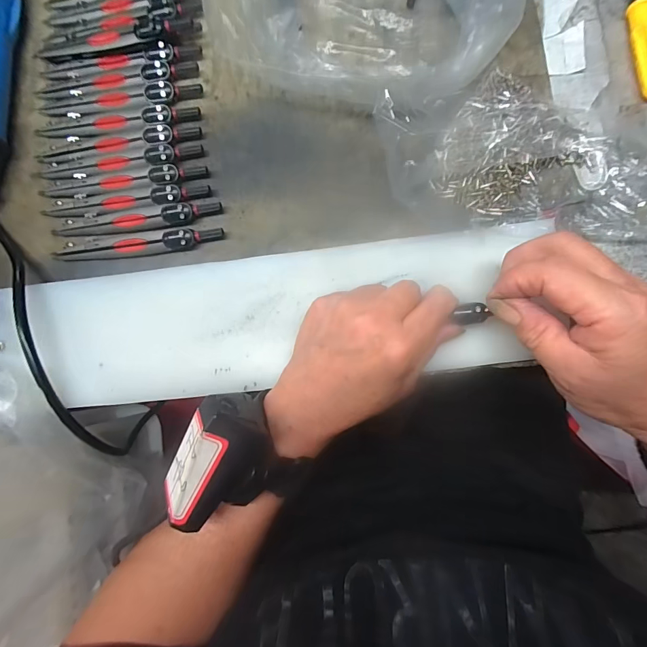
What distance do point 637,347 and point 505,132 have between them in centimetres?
16.8

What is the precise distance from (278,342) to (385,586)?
153 millimetres

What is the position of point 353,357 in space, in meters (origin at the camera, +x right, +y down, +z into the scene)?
(0.017, 0.018, 0.209)

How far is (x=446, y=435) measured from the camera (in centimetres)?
31.0

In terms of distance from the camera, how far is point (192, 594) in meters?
0.21

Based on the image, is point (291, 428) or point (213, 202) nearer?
point (291, 428)

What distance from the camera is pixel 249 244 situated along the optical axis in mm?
288

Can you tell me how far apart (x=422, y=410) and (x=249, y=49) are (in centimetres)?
29.8

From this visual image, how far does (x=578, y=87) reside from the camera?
0.27 meters

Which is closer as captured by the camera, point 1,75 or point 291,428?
point 291,428

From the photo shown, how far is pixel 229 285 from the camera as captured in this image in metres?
0.27

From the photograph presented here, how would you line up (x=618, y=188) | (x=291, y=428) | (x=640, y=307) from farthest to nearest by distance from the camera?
(x=618, y=188) > (x=291, y=428) > (x=640, y=307)

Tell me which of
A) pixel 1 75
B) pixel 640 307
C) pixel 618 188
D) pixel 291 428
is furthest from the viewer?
pixel 1 75

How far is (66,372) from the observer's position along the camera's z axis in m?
0.27

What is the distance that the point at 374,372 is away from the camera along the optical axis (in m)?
0.20

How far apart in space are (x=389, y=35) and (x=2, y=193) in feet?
1.05

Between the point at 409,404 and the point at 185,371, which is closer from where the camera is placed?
the point at 185,371

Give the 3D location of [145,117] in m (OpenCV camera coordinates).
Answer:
(-0.133, -0.154, 0.285)

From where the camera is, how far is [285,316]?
0.27m

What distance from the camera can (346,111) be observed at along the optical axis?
286mm

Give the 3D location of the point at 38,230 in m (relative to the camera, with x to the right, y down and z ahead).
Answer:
(-0.217, -0.071, 0.290)

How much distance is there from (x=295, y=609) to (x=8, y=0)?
46.5 cm

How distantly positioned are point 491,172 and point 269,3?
0.641ft
